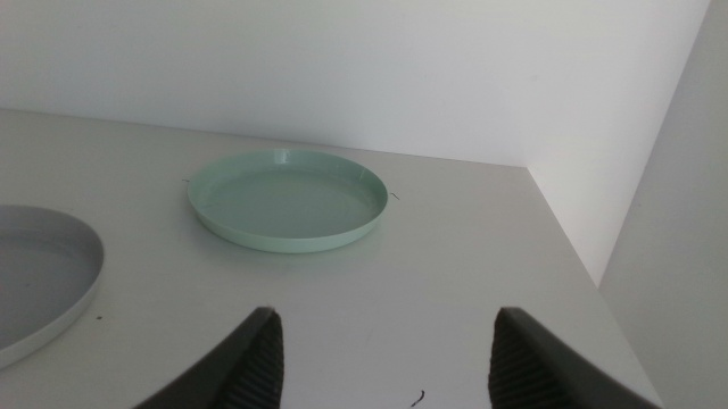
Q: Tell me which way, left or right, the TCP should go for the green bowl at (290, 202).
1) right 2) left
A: 2
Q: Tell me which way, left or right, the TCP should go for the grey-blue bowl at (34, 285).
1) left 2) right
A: 1
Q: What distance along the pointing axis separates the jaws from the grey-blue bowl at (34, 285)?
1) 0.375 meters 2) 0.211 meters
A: 2
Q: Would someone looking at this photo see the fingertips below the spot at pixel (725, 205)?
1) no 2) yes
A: 2
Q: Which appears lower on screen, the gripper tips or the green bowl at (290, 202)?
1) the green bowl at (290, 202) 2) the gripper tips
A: 2
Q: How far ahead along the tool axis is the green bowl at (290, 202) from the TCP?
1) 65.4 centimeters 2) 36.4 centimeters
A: 2
